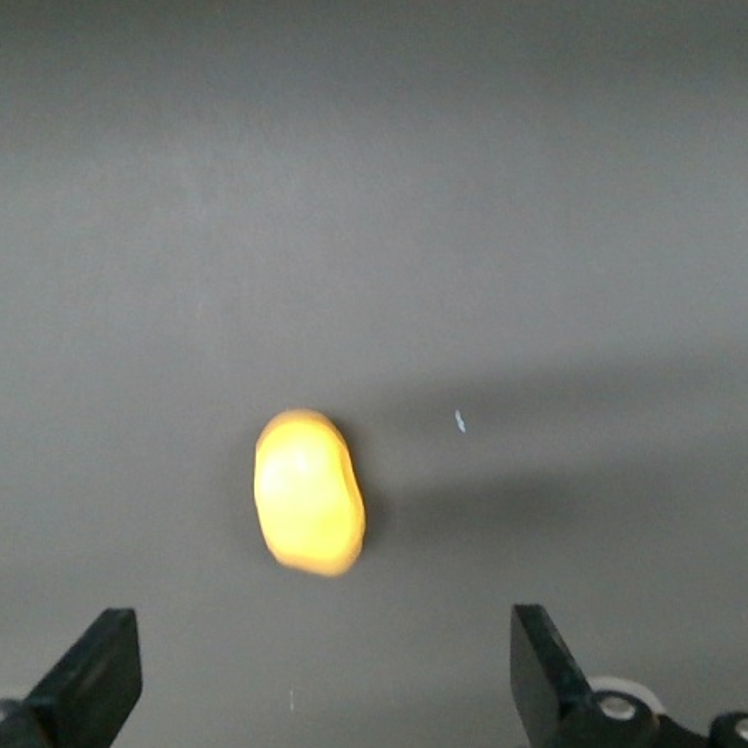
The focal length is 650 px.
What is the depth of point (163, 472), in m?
0.40
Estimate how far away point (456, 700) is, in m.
0.43
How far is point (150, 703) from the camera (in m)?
0.43
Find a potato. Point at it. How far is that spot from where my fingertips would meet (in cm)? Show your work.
Where the fingertips would meet: pixel (327, 649), depth ≈ 16.4 cm
Potato: pixel (310, 494), depth ≈ 35.8 cm
Ahead = object depth - fingertip depth = 35.8 - 16.4 = 19.4 cm
Right of the fingertips ≈ -2.2 cm
Down from the fingertips ≈ -1.3 cm
Distance = √(ahead² + right² + down²) = √(19.4² + (-2.2)² + (-1.3)²) = 19.6 cm
